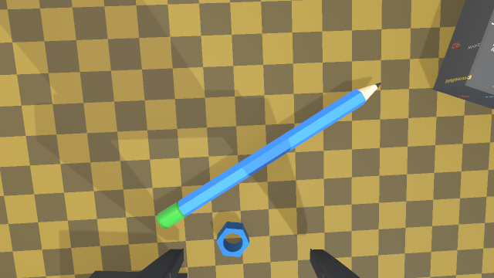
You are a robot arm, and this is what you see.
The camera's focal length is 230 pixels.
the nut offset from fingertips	Left: 0.009 m, up: 0.001 m, forward: 0.005 m
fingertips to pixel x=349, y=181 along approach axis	0.011 m
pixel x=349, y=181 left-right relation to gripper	Right
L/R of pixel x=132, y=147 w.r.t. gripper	Left
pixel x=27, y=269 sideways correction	Left: 0.128 m
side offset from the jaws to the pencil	Right: 0.010 m
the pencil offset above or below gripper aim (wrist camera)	Up: 0.055 m
